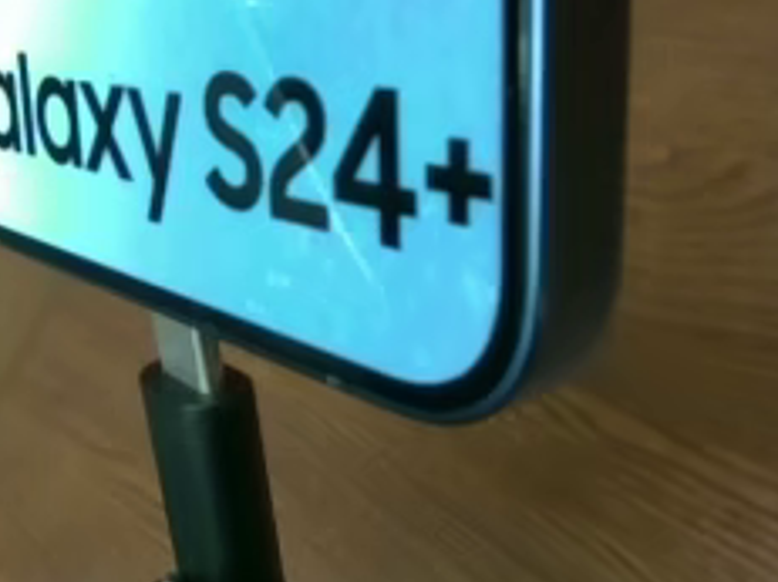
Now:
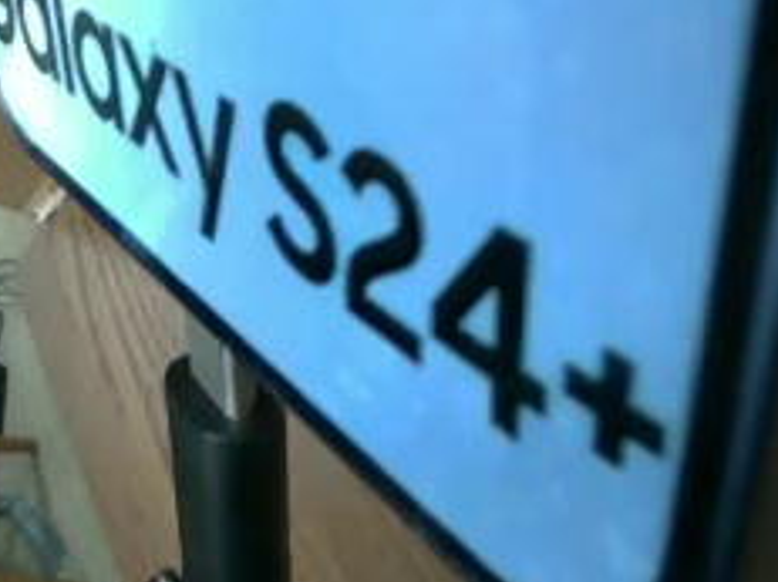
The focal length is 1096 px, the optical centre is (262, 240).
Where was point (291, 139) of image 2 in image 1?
moved
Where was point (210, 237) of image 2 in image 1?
moved
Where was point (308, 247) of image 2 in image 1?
moved
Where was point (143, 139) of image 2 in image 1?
moved
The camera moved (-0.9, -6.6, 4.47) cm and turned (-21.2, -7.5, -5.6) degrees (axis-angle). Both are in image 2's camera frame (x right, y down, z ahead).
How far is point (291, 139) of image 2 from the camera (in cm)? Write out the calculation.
In image 1: it moved, so can't triangulate
Estimated depth ≈ 5.0 cm
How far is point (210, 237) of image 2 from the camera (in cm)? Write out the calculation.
In image 1: it moved, so can't triangulate
Estimated depth ≈ 6.1 cm
